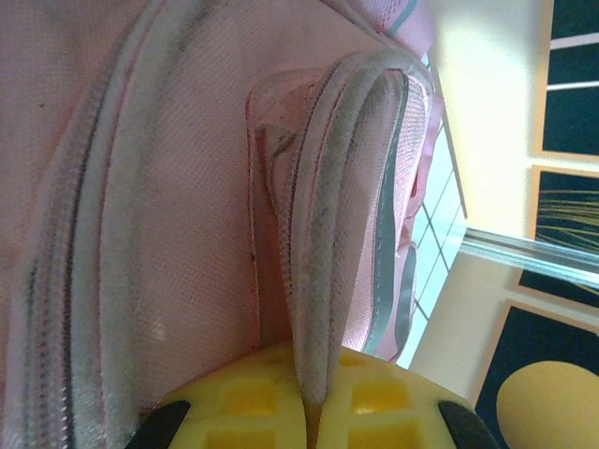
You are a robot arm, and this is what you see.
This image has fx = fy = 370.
In this photo, does the point at (547, 304) lie less than 60 in from the point the shot was taken from? Write 1 for yes and 0 for no. -> 1
What's the camera depth reading for the point at (469, 38)? -> About 15.6 in
Tell me whether the point at (507, 227) is closer to the camera than the point at (568, 175). Write 1 for yes and 0 for no. -> 0
Find the depth of the point at (466, 280). -> About 28.8 in
If I'm looking through this camera, how far away is the point at (503, 350)? -> About 25.6 in
I'd like the distance from the camera to the point at (537, 120). -> About 17.6 in
In three-dimensional space, how far apart are the point at (469, 38) and the point at (503, 350)? -> About 20.6 in
